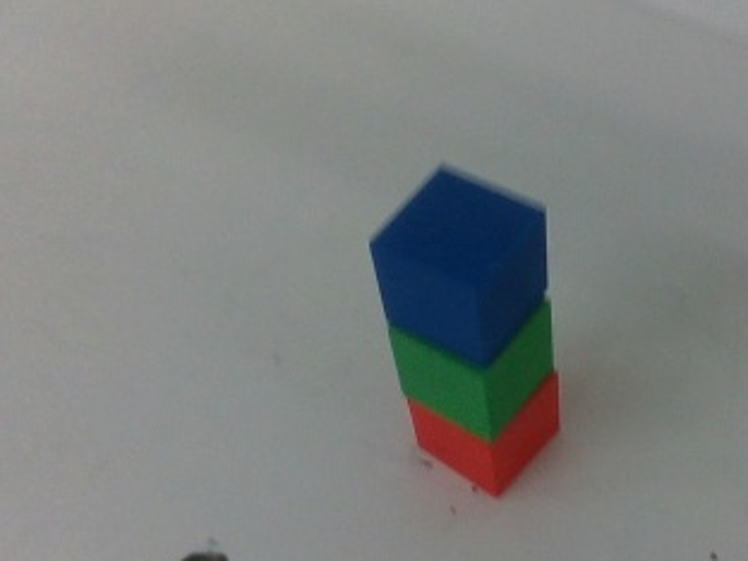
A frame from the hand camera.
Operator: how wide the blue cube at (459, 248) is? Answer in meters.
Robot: I'd put it at 0.070 m.
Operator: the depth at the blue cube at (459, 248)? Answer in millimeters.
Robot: Its depth is about 409 mm.
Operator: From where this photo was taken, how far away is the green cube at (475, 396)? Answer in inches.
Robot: I'd estimate 18.0 in.
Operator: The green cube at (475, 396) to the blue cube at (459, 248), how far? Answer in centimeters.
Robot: 7.6 cm or so.
